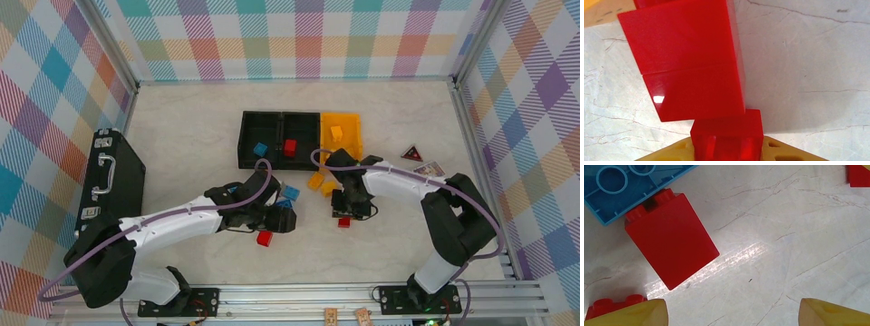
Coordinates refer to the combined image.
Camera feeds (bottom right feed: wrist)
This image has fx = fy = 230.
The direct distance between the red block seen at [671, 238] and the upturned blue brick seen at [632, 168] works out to 3.7 cm.
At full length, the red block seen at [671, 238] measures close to 4.4 cm.
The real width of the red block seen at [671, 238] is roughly 3.1 cm.
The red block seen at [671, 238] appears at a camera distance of 11.1 cm.
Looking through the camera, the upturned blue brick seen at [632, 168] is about 10.7 cm away.
